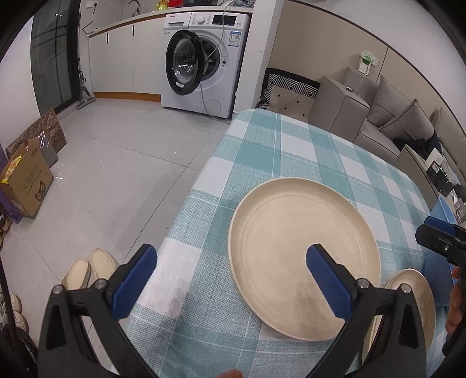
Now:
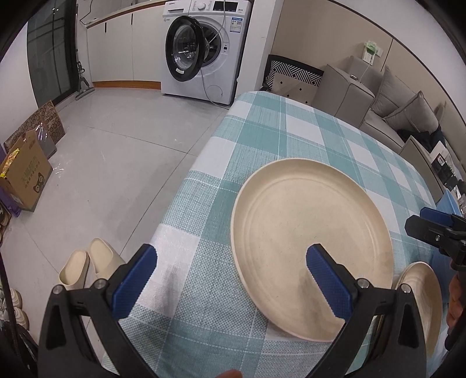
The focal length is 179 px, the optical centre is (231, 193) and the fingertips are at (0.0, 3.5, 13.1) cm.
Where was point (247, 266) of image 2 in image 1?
[243, 274]
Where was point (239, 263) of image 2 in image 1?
[236, 271]
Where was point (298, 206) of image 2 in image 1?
[291, 220]
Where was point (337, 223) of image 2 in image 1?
[327, 236]
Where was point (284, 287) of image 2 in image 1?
[277, 292]
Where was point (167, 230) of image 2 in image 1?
[172, 243]
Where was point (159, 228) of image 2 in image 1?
[165, 241]
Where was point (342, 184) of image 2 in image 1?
[332, 200]
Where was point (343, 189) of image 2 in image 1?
[333, 205]
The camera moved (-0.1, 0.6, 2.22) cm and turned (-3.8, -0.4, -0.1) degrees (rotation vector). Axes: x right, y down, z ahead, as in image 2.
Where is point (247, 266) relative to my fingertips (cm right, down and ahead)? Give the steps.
Match in image 1: (243, 274)
Lens distortion: small
Corrected for the turn = (243, 274) rotated by (3.8, 0.4, 0.1) degrees = (244, 260)
Parallax in y = 260 − 266 = -6 px, too small to triangulate
Depth ≈ 13.6 cm
Right of the camera ≈ 1.3 cm
Down from the camera ≈ 5.9 cm
Offset = (right, down, depth) − fingertips = (1.3, 5.9, 13.6) − (0.0, 3.5, 13.1) = (1.3, 2.4, 0.5) cm
If I closed now, would that point be between the fingertips? no
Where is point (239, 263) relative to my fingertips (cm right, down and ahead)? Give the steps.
Match in image 1: (236, 271)
Lens distortion: small
Corrected for the turn = (236, 271) rotated by (3.8, 0.4, 0.1) degrees = (237, 257)
Parallax in y = 257 − 263 = -6 px, too small to triangulate
Depth ≈ 12.6 cm
Right of the camera ≈ 0.6 cm
Down from the camera ≈ 5.2 cm
Offset = (right, down, depth) − fingertips = (0.6, 5.2, 12.6) − (0.0, 3.5, 13.1) = (0.6, 1.7, -0.5) cm
If I closed now, would that point be between the fingertips? maybe
